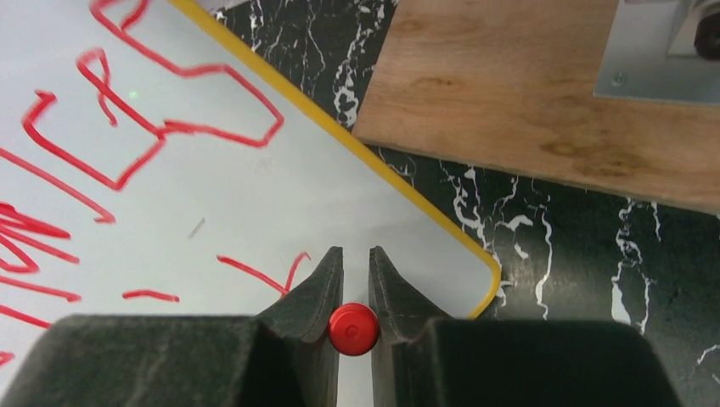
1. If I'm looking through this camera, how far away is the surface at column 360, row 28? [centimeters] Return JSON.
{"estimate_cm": 36.0}
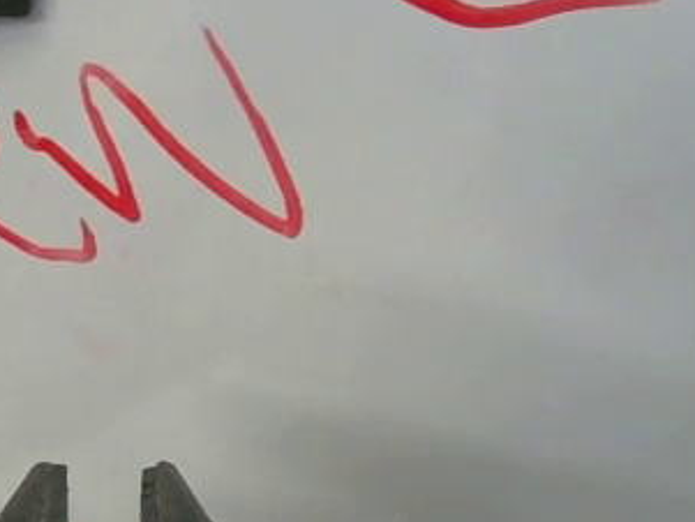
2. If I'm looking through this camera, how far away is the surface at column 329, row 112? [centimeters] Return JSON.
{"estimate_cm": 16.7}
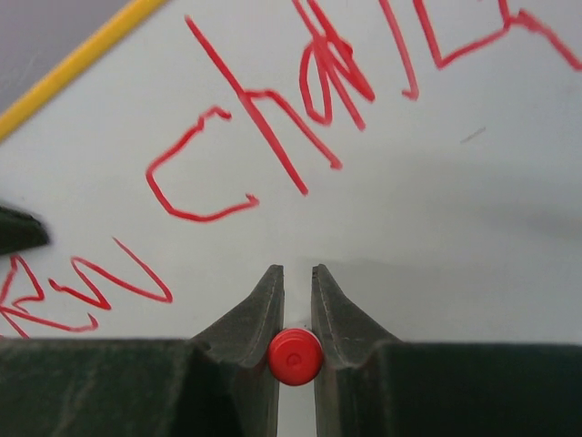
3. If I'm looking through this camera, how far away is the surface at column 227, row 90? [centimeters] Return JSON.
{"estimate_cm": 14.5}
